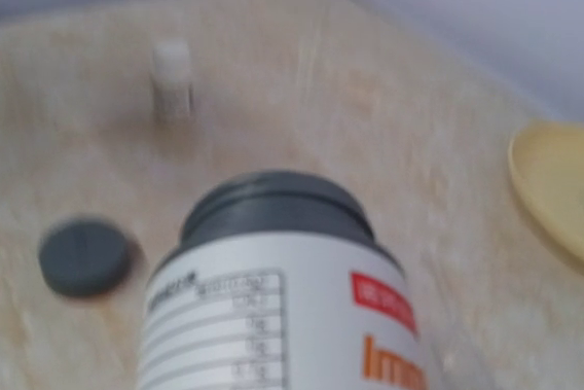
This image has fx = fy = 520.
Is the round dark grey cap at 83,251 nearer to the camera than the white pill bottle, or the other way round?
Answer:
The white pill bottle is nearer the lens.
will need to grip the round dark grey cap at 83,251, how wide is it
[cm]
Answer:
Approximately 5.1 centimeters.
